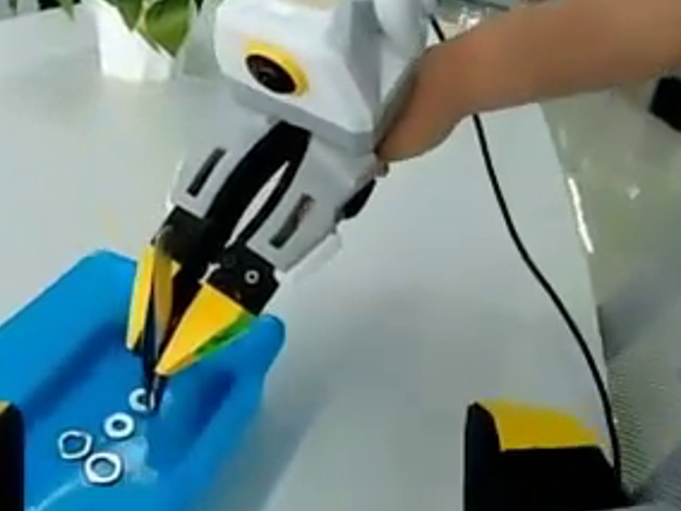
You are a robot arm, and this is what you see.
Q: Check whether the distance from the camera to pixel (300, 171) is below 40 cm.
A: yes
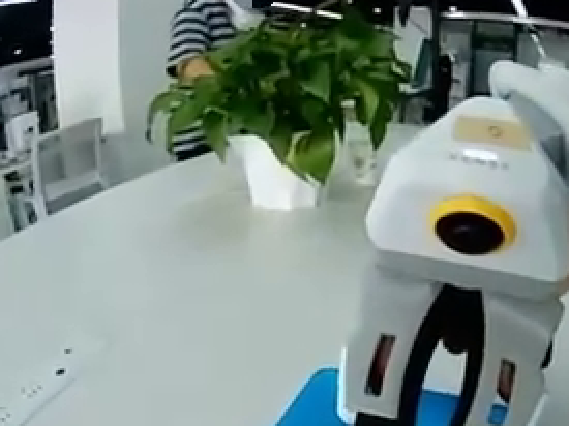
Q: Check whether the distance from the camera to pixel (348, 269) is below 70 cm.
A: yes
